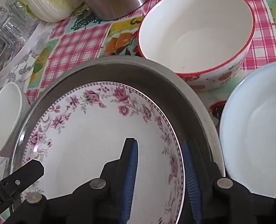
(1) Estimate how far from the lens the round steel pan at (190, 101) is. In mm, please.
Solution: 146 mm
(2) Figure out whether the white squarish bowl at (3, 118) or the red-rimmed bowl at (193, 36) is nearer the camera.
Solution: The red-rimmed bowl
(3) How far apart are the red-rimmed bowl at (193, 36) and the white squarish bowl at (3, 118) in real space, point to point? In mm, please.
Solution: 300 mm
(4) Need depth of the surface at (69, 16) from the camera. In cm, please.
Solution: 41.6 cm
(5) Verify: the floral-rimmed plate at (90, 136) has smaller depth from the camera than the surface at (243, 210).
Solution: Nope
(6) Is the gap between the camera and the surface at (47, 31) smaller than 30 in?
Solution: Yep
